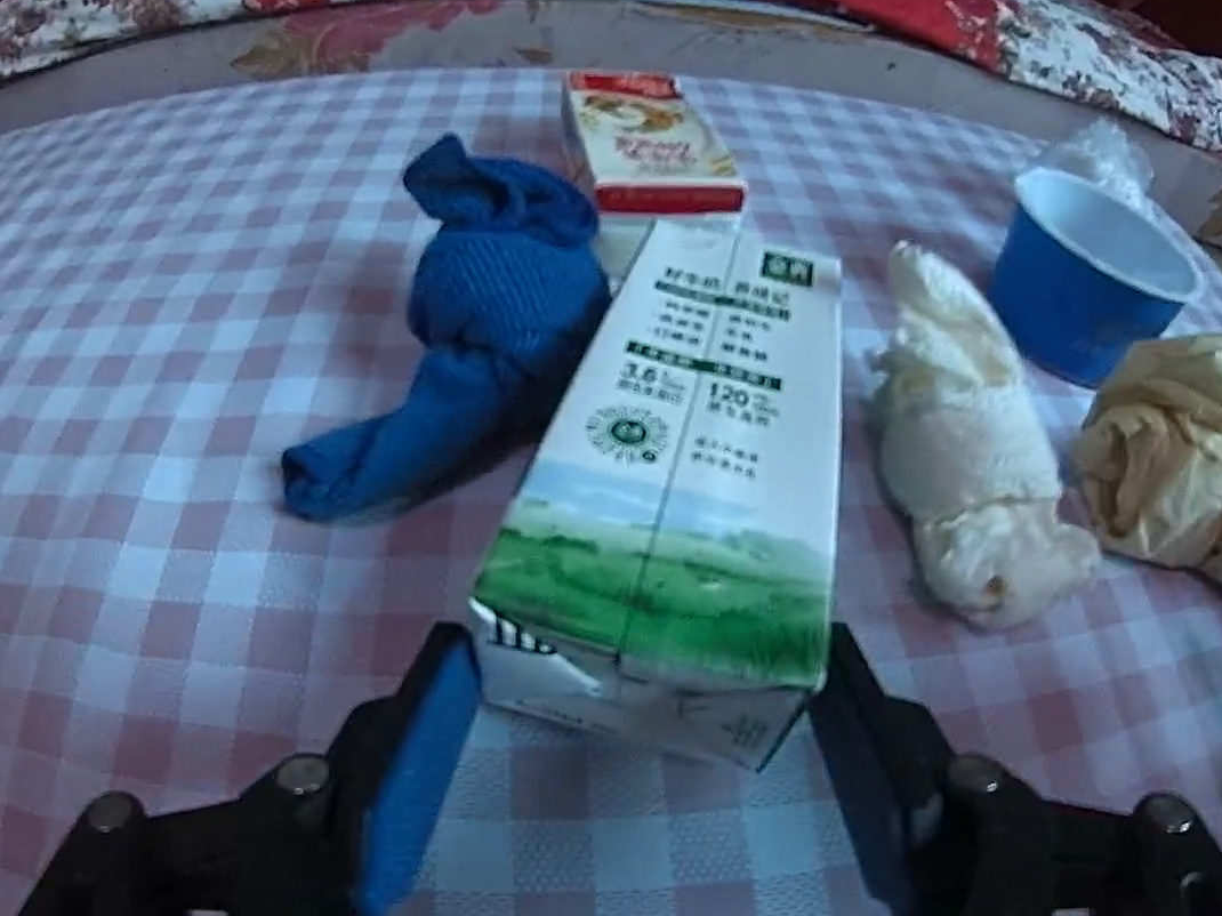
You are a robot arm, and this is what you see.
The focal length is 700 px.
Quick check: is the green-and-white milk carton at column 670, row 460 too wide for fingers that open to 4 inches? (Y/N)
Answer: N
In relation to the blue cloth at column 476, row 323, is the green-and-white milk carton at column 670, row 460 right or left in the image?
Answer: right
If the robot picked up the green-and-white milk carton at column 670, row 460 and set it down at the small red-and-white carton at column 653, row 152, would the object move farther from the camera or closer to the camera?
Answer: farther
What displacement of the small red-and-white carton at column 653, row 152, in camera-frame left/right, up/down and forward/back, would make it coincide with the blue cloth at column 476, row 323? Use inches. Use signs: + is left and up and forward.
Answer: (+2, -3, -2)
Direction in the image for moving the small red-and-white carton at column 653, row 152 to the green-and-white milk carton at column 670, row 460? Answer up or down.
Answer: down
